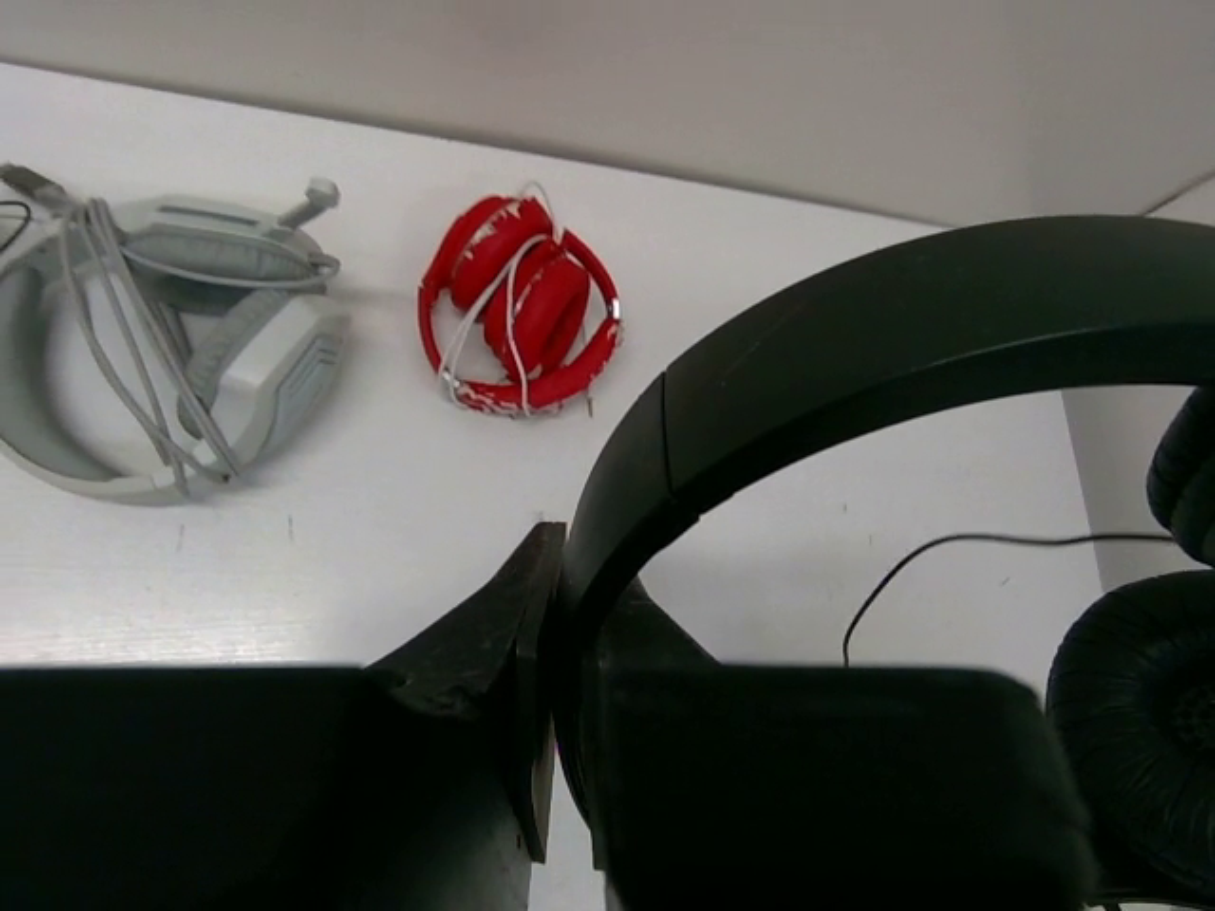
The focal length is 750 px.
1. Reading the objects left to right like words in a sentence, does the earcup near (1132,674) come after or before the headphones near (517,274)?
after
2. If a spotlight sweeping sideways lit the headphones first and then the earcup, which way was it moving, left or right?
right
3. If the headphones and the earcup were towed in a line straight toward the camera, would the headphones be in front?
no
